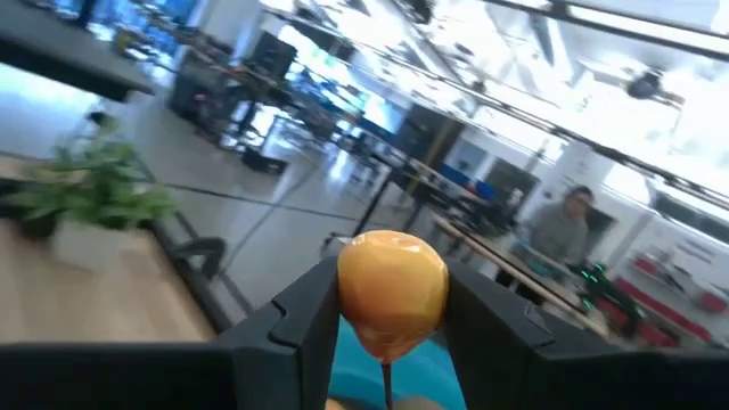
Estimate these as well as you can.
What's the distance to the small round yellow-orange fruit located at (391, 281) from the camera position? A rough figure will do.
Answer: 0.1 meters
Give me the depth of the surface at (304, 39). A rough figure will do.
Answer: 4.2 meters
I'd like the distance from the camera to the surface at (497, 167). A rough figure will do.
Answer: 3.7 meters
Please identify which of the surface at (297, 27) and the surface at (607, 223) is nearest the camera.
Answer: the surface at (607, 223)
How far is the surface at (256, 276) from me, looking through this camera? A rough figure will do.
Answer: 2.2 meters
